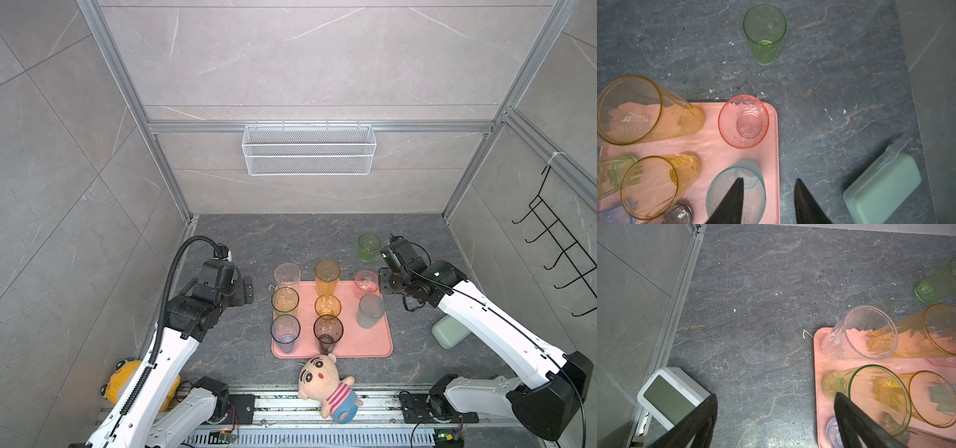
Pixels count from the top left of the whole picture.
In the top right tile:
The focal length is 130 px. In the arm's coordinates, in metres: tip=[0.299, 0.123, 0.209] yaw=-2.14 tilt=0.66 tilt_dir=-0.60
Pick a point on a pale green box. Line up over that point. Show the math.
Pale green box: at (882, 186)
Spot straight below the gripper: (765, 153)
Error right in the picture ≈ 0.226 m
Error up in the picture ≈ -0.057 m
Picture right, in the arm's axes = (cos(yaw), sin(yaw)) = (cos(-2.14), sin(-2.14)) = (-0.539, -0.842)
Picture up, in the arm's axes = (-sin(yaw), cos(yaw)) = (0.842, -0.539)
Move = error right × picture right + error up × picture up = 0.226 × (-0.539, -0.842) + (-0.057) × (0.842, -0.539) = (-0.170, -0.160) m
Target = tip + move = (0.299, 0.123) + (-0.170, -0.160) = (0.129, -0.037) m
Length of the move = √((-0.170)² + (-0.160)²) = 0.233 m
Already lined up (within 0.02 m)? 0.233 ≥ 0.02, so no
